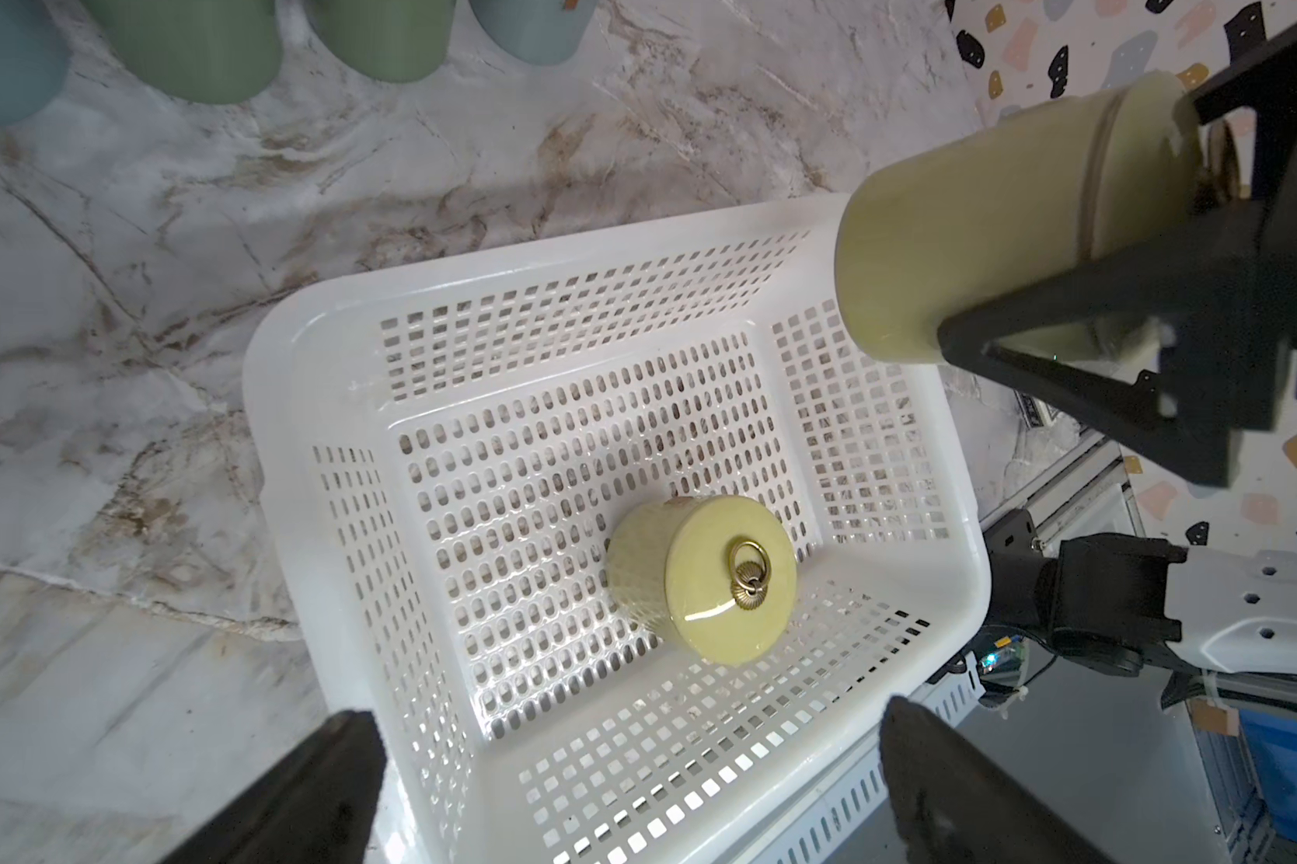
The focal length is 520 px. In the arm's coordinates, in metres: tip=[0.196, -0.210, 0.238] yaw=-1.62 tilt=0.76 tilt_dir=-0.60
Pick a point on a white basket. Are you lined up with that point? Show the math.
White basket: pixel (493, 396)
Going straight down, the gripper lands at: (457, 593)
Gap right in the image ≈ 0.015 m
Gap up in the image ≈ 0.105 m
Image right, in the arm's axes = (cos(yaw), sin(yaw)) = (cos(-1.62), sin(-1.62)) = (-0.049, -0.999)
Image up, in the arm's axes = (-sin(yaw), cos(yaw)) = (0.999, -0.049)
Move = gap right × image right + gap up × image up = 0.015 × (-0.049, -0.999) + 0.105 × (0.999, -0.049) = (0.104, -0.020) m
Goal = tip + move = (0.196, -0.210) + (0.104, -0.020) = (0.300, -0.230) m
Distance to move = √(0.104² + (-0.020)²) = 0.106 m
Lined up (within 0.02 m)? 0.106 ≥ 0.02, so no
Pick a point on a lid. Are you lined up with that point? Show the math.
Lid: pixel (730, 559)
Going straight down, the gripper lands at: (457, 593)
Gap right in the image ≈ 0.115 m
Gap up in the image ≈ 0.020 m
Image right, in the arm's axes = (cos(yaw), sin(yaw)) = (cos(-1.62), sin(-1.62)) = (-0.049, -0.999)
Image up, in the arm's axes = (-sin(yaw), cos(yaw)) = (0.999, -0.049)
Move = gap right × image right + gap up × image up = 0.115 × (-0.049, -0.999) + 0.020 × (0.999, -0.049) = (0.014, -0.116) m
Goal = tip + move = (0.196, -0.210) + (0.014, -0.116) = (0.210, -0.326) m
Distance to move = √(0.014² + (-0.116)²) = 0.117 m
Lined up (within 0.02 m)? 0.117 ≥ 0.02, so no
